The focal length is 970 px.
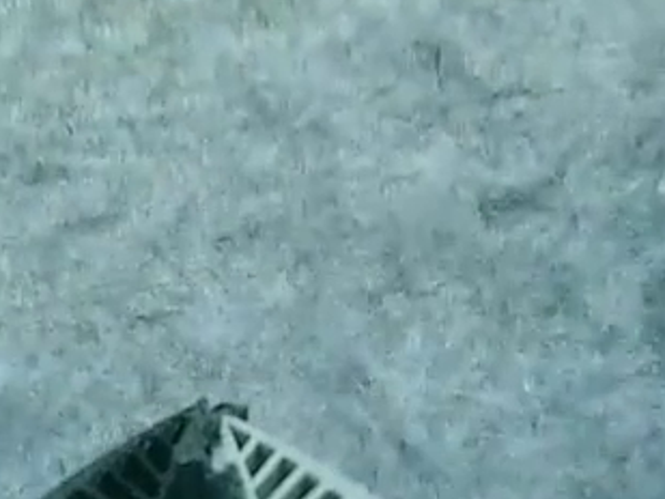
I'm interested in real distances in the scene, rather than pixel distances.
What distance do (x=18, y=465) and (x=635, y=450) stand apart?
0.354 ft

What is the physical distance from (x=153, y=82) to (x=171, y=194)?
28mm

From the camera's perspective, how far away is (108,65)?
209mm

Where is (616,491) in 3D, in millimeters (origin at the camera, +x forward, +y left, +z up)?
(164, -47, -40)

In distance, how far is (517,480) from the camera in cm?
16.6

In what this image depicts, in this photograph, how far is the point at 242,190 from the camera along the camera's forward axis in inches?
7.62

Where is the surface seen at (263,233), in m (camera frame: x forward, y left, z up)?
(0.189, 0.013, 0.003)

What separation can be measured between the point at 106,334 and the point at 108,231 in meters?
0.022

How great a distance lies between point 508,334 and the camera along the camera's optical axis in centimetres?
17.8

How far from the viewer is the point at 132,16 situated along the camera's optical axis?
0.215m

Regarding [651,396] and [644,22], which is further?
[644,22]

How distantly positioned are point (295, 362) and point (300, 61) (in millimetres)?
68

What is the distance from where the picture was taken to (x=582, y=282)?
0.595ft

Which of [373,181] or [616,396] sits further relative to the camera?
[373,181]

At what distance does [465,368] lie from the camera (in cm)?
17.5

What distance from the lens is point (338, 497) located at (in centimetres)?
10.5

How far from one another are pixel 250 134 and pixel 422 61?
39 millimetres

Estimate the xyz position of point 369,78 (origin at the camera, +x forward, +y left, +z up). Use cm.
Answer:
(20.4, -0.8, 3.6)

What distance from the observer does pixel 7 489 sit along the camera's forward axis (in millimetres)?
168

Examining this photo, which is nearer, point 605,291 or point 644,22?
point 605,291

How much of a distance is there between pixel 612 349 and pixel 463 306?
0.088ft
